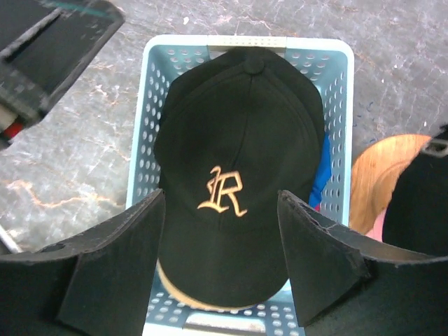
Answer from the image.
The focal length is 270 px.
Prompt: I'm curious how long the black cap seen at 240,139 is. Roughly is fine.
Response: 10in

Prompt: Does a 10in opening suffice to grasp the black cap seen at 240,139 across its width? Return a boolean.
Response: true

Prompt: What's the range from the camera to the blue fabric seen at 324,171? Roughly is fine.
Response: 11in

